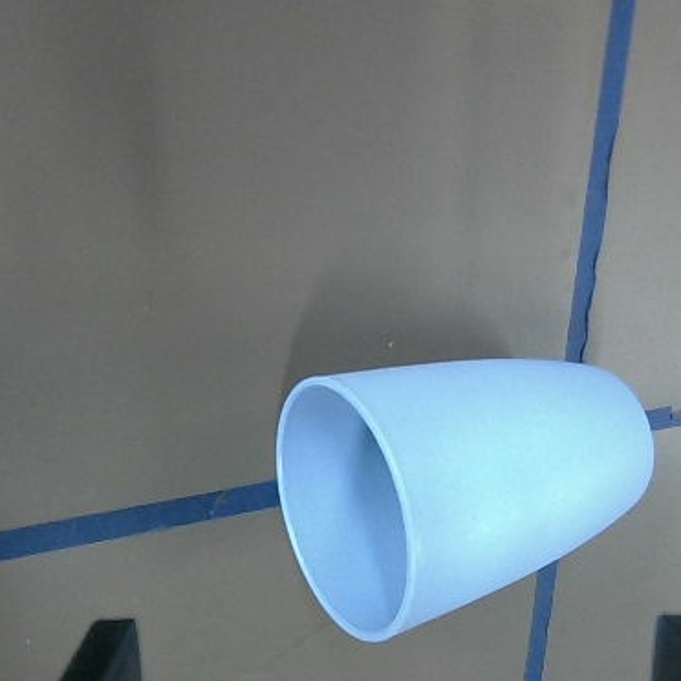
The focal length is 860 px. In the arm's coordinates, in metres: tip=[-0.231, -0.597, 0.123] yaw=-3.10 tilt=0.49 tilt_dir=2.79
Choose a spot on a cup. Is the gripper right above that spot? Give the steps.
Cup: at (434, 482)
Spot straight below the gripper: (195, 417)
Error right in the image ≈ 0.042 m
Error up in the image ≈ -0.001 m
Image right, in the arm's axes = (cos(yaw), sin(yaw)) = (cos(-3.10), sin(-3.10)) = (-0.999, -0.042)
Image up, in the arm's axes = (-sin(yaw), cos(yaw)) = (0.042, -0.999)
Move = error right × image right + error up × image up = 0.042 × (-0.999, -0.042) + (-0.001) × (0.042, -0.999) = (-0.042, -0.001) m
Target = tip + move = (-0.231, -0.597) + (-0.042, -0.001) = (-0.273, -0.598) m
Length of the move = √((-0.042)² + (-0.001)²) = 0.042 m
Lined up (within 0.02 m)? 0.042 ≥ 0.02, so no
